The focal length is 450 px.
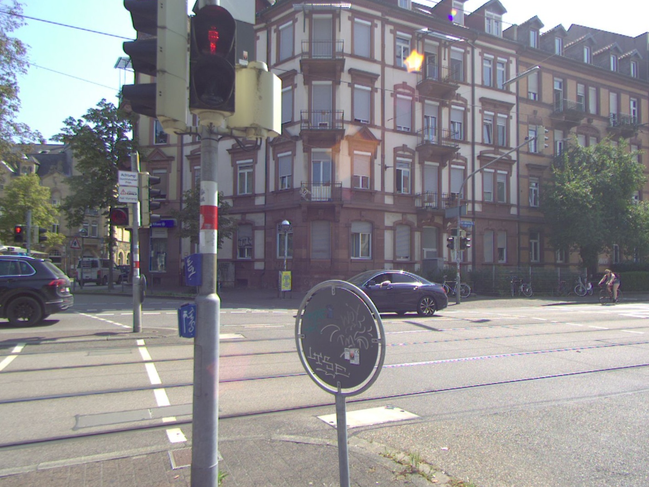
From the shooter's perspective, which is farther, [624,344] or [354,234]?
[354,234]

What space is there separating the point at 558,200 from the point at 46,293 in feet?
91.5

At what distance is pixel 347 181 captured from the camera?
24.6 meters

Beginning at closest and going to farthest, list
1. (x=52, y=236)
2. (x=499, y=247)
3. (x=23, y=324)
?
1. (x=23, y=324)
2. (x=499, y=247)
3. (x=52, y=236)

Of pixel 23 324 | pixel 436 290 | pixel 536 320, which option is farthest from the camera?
pixel 436 290

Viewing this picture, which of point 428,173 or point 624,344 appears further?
point 428,173

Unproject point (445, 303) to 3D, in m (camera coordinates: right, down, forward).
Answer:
(3.83, 1.82, 14.24)

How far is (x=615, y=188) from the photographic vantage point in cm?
2601

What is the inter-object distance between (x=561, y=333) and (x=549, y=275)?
16.3 meters

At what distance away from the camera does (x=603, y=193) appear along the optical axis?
86.1 ft

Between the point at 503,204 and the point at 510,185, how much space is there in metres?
1.42

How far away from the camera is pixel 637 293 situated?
24694 mm

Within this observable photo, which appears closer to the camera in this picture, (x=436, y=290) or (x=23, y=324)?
(x=23, y=324)

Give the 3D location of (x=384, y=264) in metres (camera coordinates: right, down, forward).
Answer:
(3.45, 1.16, 25.64)

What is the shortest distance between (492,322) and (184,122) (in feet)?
37.7

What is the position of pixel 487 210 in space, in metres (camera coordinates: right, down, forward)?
(10.47, -2.02, 29.05)

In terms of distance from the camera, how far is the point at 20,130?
19.4m

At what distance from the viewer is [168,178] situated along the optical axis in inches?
1145

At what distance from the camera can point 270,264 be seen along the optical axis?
2543cm

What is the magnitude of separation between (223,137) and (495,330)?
32.2ft

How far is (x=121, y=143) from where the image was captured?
86.8 feet

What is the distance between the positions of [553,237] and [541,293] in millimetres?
4988

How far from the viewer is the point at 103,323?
11.5 metres
